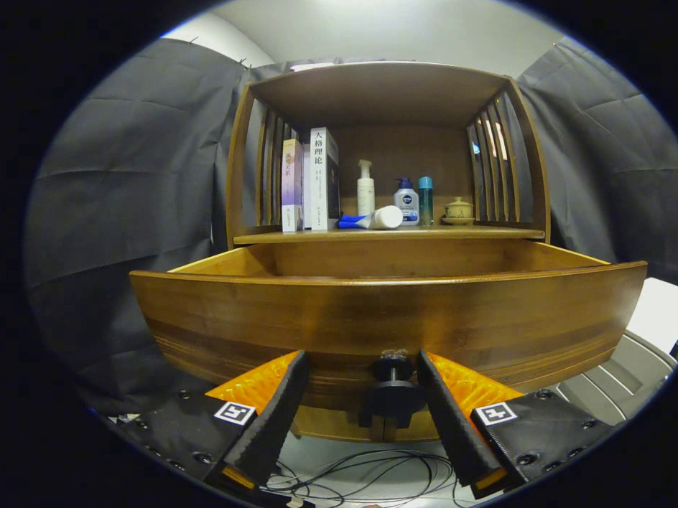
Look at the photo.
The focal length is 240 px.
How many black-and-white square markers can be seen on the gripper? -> Two markers
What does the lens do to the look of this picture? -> It gives a wide fisheye view, with bent straight lines and dark, rounded edges.
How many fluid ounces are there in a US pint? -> There are 16 US fluid ounces in a US pint.
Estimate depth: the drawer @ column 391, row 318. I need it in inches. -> 5.4 in, roughly.
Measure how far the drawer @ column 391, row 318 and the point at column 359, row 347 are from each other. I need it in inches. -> My estimate is 1.3 in.
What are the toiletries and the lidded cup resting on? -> They are on a shelf of a brown wooden cabinet.
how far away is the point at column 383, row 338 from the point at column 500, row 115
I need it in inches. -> Estimated: 22.3 in.
